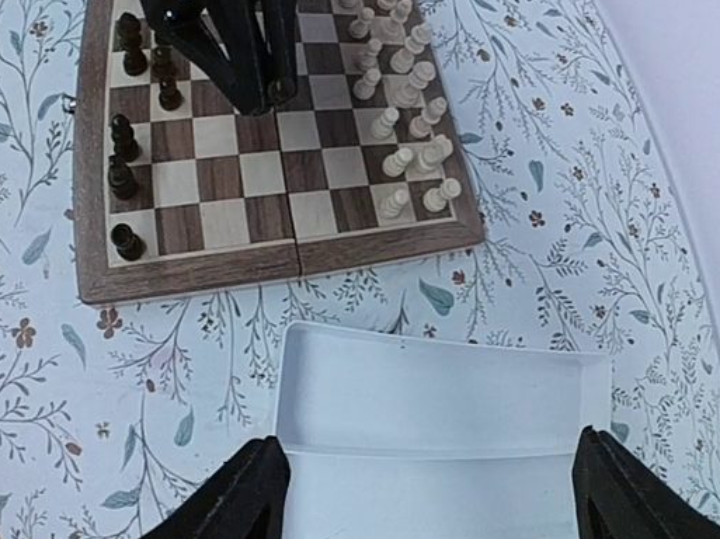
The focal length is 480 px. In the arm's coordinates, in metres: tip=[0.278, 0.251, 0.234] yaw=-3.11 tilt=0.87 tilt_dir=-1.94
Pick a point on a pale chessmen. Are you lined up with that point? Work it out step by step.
Pale chessmen: pixel (437, 198)
Going straight down, the gripper lands at: (284, 405)
Offset right in the picture ≈ 0.097 m
Offset up in the picture ≈ 0.144 m
Picture right, in the arm's axes = (cos(yaw), sin(yaw)) = (cos(-3.11), sin(-3.11)) = (-1.000, -0.032)
Picture up, in the arm's axes = (-sin(yaw), cos(yaw)) = (0.032, -1.000)
Move = offset right × picture right + offset up × picture up = 0.097 × (-1.000, -0.032) + 0.144 × (0.032, -1.000) = (-0.092, -0.147) m
New position = tip + move = (0.278, 0.251) + (-0.092, -0.147) = (0.186, 0.104) m
Length of the move = √((-0.092)² + (-0.147)²) = 0.173 m
Lined up (within 0.02 m)? 0.173 ≥ 0.02, so no
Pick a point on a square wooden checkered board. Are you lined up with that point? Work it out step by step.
Square wooden checkered board: pixel (246, 200)
Going straight down, the gripper lands at: (284, 405)
Offset right in the picture ≈ -0.034 m
Offset up in the picture ≈ 0.129 m
Picture right, in the arm's axes = (cos(yaw), sin(yaw)) = (cos(-3.11), sin(-3.11)) = (-1.000, -0.032)
Picture up, in the arm's axes = (-sin(yaw), cos(yaw)) = (0.032, -1.000)
Move = offset right × picture right + offset up × picture up = -0.034 × (-1.000, -0.032) + 0.129 × (0.032, -1.000) = (0.038, -0.128) m
New position = tip + move = (0.278, 0.251) + (0.038, -0.128) = (0.316, 0.123) m
Length of the move = √(0.038² + (-0.128)²) = 0.134 m
Lined up (within 0.02 m)? 0.134 ≥ 0.02, so no
